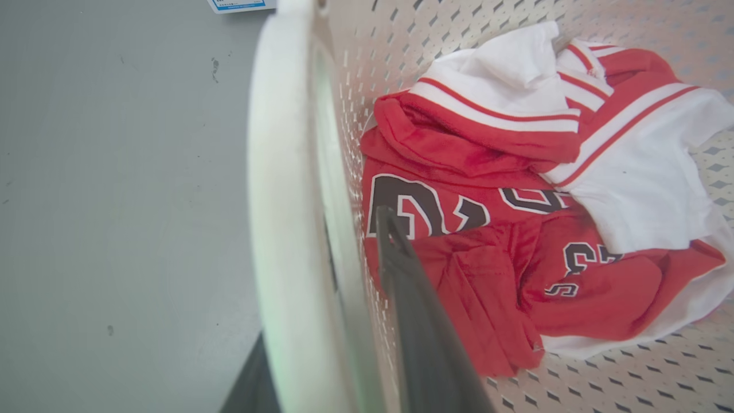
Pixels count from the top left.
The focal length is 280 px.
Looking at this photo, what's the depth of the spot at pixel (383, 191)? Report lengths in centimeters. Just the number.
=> 21.4
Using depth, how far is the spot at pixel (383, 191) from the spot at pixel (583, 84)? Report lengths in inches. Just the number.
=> 6.2
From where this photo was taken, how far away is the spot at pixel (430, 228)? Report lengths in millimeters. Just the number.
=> 203
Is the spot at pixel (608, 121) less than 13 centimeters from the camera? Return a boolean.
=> False
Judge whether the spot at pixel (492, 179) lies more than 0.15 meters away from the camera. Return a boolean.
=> True
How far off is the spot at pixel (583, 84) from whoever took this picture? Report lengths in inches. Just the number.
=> 7.5
